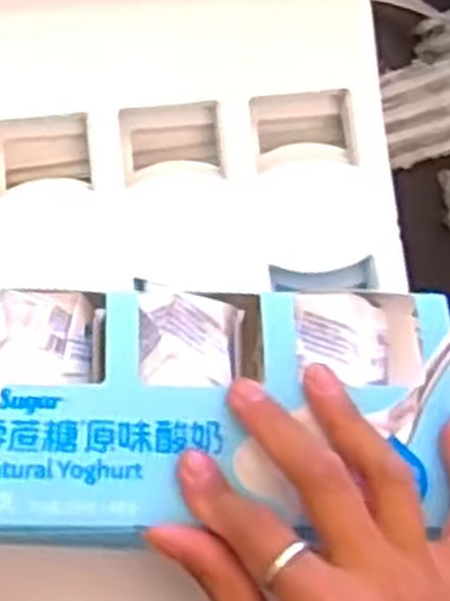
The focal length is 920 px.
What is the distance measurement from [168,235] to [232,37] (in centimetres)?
10.1

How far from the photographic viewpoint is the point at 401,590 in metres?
0.345

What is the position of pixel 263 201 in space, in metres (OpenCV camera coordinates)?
(0.018, -0.049, 0.449)

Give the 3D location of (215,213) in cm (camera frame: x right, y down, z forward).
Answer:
(-0.5, -4.2, 44.7)

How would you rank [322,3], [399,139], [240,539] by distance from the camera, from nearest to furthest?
[240,539], [322,3], [399,139]

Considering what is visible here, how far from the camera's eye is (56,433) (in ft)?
1.213

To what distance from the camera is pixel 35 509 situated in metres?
0.363

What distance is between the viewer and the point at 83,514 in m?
0.367

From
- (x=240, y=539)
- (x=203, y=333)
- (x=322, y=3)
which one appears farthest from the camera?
(x=322, y=3)

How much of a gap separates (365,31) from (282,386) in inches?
7.54

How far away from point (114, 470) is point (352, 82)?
0.718 feet

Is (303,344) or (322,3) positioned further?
(322,3)

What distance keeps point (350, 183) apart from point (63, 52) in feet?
0.504

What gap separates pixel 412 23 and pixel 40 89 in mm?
244

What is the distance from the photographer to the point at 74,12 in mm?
424

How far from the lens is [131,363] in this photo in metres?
0.382

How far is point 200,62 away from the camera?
1.444 feet

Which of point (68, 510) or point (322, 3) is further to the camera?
point (322, 3)

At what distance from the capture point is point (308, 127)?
47.2cm

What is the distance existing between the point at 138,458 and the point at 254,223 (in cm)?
13.3

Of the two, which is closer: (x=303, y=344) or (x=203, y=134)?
(x=303, y=344)

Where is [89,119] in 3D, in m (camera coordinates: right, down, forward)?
(-0.066, -0.089, 0.443)

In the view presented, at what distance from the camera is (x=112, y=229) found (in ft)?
1.453
